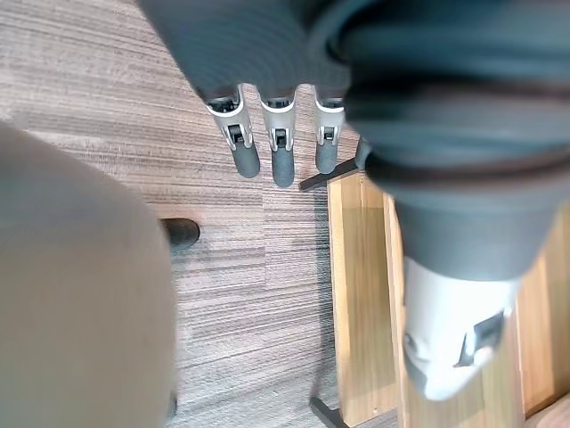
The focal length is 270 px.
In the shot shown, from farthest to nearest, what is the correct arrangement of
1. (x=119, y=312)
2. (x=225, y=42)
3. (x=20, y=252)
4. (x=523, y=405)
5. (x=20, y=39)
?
(x=20, y=39) > (x=523, y=405) > (x=119, y=312) > (x=20, y=252) > (x=225, y=42)

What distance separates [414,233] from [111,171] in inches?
22.18

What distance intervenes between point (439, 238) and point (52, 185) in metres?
0.136

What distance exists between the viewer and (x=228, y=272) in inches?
22.55

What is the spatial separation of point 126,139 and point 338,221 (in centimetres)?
45.0

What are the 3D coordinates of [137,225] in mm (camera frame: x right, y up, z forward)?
(-85, -2, 148)

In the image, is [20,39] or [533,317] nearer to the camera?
[533,317]

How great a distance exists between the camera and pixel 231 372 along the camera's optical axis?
1.845 ft

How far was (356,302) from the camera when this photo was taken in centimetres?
59.1

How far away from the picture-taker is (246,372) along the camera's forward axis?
57.7 centimetres

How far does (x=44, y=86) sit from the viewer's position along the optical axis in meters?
0.450

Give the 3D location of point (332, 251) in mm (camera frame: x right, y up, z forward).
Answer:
(89, -66, 595)

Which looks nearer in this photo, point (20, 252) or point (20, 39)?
point (20, 252)

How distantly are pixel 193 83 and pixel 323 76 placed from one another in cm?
3.9

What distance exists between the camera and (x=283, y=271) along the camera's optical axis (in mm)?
634

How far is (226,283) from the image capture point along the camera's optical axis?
0.569 meters

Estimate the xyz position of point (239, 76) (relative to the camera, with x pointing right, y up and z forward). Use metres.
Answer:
(-0.015, 0.040, 0.074)

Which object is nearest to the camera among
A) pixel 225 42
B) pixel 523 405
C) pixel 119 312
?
pixel 225 42

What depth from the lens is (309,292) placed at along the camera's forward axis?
66.3 cm

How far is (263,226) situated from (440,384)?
552 mm

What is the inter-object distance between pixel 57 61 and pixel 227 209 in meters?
0.386

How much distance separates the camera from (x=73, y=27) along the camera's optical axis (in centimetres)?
47.2

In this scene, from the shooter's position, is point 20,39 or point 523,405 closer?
point 523,405
